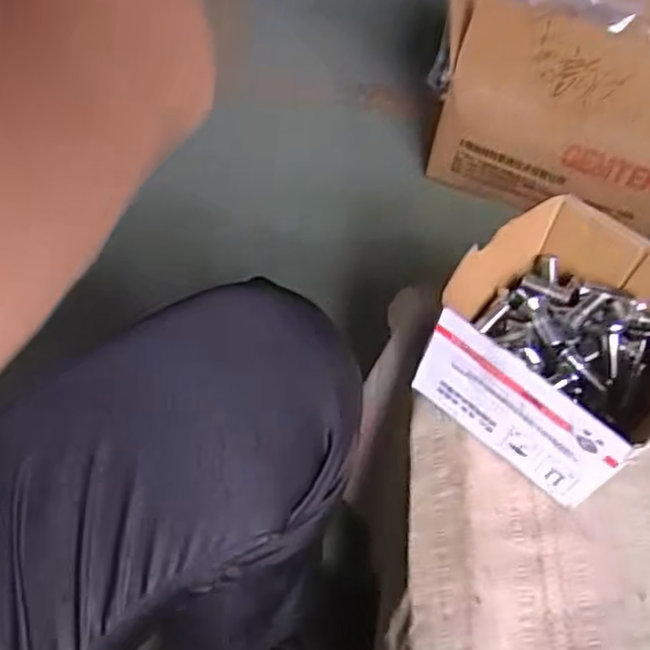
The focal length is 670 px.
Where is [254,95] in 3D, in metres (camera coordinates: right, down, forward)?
(-0.149, -0.476, 1.448)

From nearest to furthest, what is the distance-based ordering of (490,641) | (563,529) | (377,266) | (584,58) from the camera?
(490,641) < (563,529) < (584,58) < (377,266)

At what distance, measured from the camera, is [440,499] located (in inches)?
16.29

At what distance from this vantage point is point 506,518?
0.401 metres

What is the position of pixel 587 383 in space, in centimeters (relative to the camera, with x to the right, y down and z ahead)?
(16.6, 3.9, 43.4)

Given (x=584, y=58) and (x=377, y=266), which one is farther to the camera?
(x=377, y=266)

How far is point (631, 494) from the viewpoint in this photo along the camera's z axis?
1.387 feet

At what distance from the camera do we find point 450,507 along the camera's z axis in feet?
1.335

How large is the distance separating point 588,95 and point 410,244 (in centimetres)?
32.4

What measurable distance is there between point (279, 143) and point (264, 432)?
931 millimetres

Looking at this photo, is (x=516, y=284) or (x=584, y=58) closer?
(x=516, y=284)

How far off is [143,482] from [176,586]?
0.064 m

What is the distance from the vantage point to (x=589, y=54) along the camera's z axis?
915 millimetres

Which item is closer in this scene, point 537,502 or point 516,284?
point 537,502

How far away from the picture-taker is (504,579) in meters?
0.377

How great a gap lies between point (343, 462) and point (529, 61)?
2.489 ft

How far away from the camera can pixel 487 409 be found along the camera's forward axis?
413 millimetres

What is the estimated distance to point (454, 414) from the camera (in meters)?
0.438

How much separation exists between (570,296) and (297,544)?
0.248m

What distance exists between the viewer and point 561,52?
926 mm

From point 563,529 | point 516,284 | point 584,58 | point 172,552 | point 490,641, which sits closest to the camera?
point 172,552

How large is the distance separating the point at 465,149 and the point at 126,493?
2.808 feet

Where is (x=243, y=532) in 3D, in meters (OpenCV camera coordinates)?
(-0.041, 0.105, 0.326)
